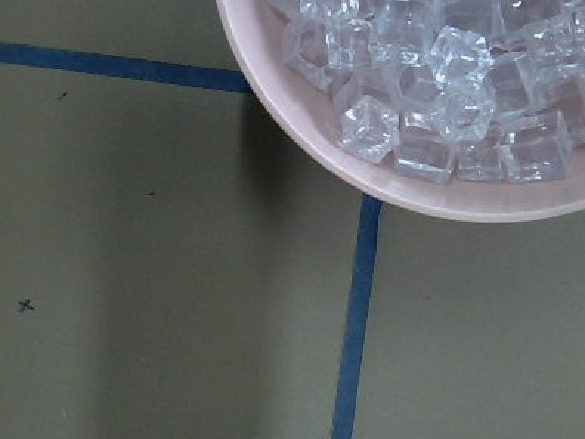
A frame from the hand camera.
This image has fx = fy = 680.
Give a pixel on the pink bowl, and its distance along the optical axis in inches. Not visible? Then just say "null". x=508, y=198, 10 in
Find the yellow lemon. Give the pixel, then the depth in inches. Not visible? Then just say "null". null
